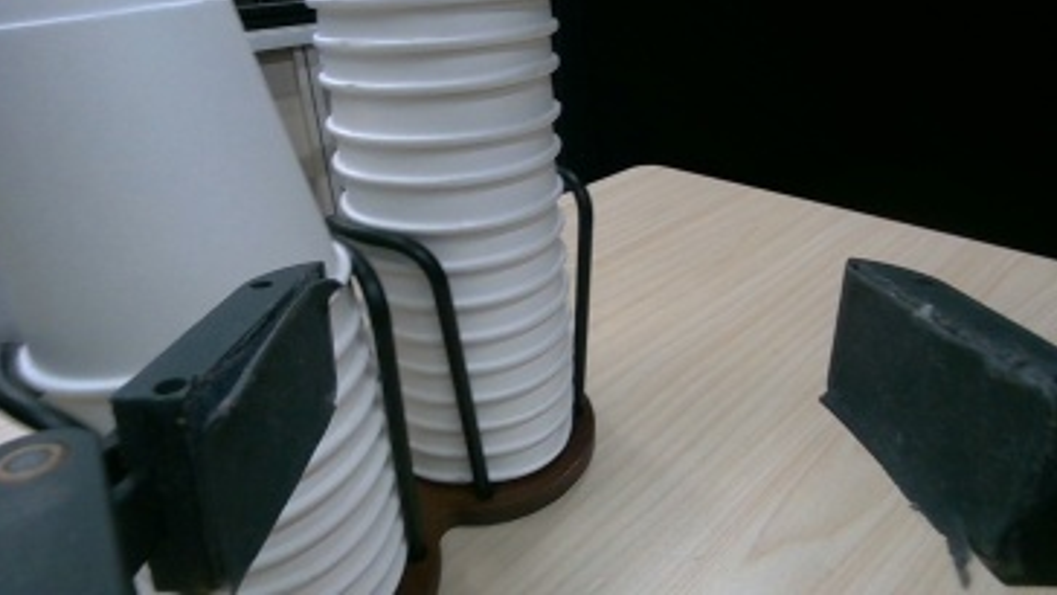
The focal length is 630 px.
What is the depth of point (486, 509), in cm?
25.5
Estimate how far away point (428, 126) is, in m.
0.203
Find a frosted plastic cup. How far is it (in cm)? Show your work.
Position in the image: (486, 103)
Edge pixels: (331, 108), (551, 91)
Apparent size = sqrt((551 - 331)**2 + (108 - 91)**2) = 221 px
Real size ~ 7.6 cm
Distance = focal length * real size / apparent size = 630 * 7.6 / 221 = 21.7 cm
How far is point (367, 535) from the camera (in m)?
0.200
